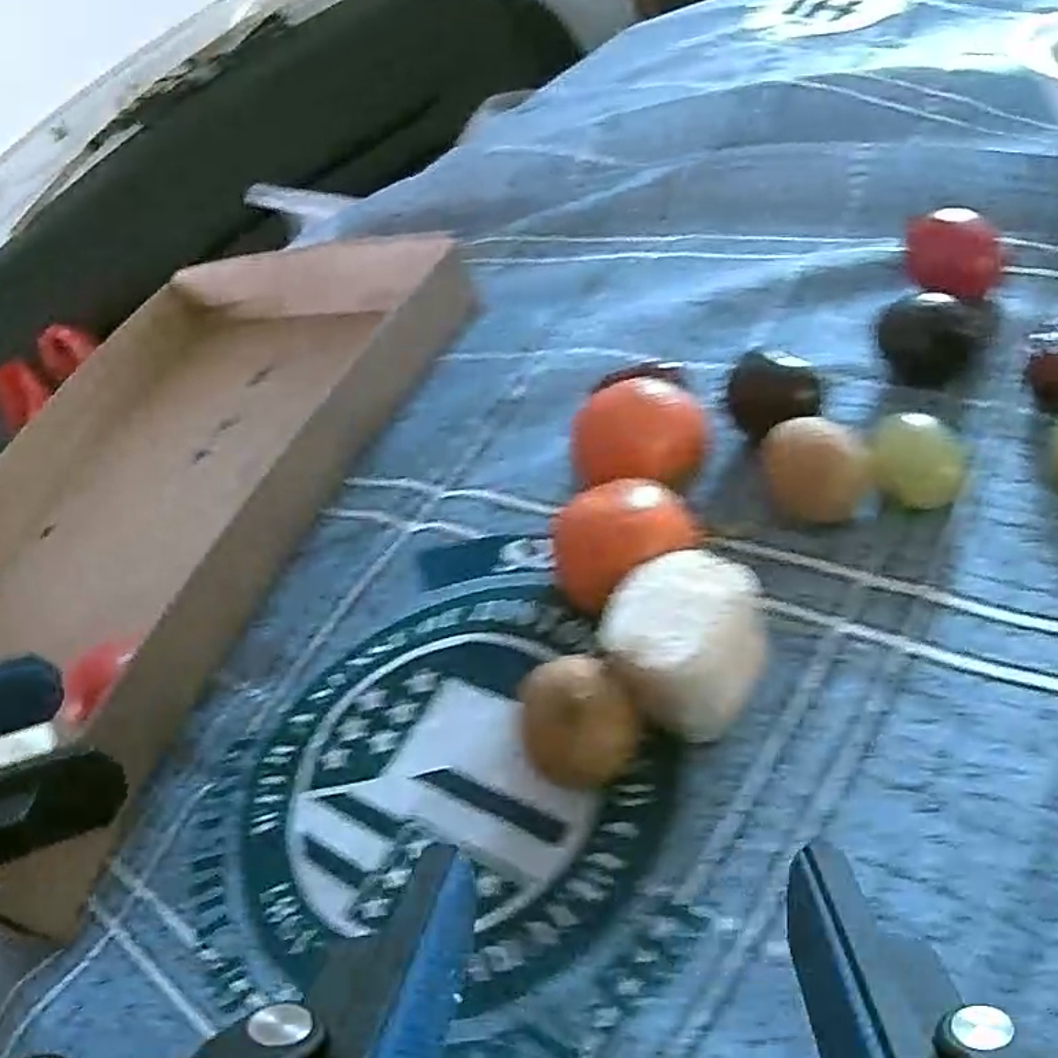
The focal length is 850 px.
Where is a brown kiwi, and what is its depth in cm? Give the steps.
Position in the image: (582, 721)
Opposite edges: (559, 657), (599, 790)
Size in pixels = √((599 − 559)² + (790 − 657)²) = 139 px
Physical size ≈ 2.8 cm
Depth = focal length × physical size / size in pixels = 850 × 2.8 / 139 = 17.1 cm
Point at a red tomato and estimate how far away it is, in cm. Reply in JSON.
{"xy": [98, 668], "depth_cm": 22.3}
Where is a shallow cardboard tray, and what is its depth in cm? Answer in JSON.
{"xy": [198, 467], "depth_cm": 31.8}
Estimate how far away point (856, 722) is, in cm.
17.1
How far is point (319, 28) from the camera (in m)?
0.97
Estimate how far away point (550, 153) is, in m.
0.38
